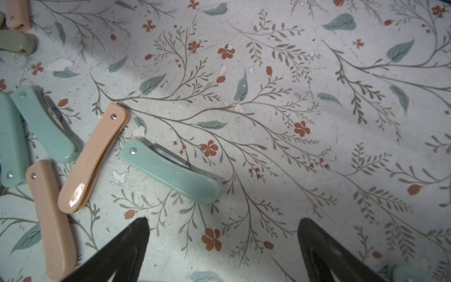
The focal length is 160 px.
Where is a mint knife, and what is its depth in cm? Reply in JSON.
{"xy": [170, 170], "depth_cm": 14.1}
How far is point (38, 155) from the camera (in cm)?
16.0
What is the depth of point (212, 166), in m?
0.150
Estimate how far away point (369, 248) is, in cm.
13.0
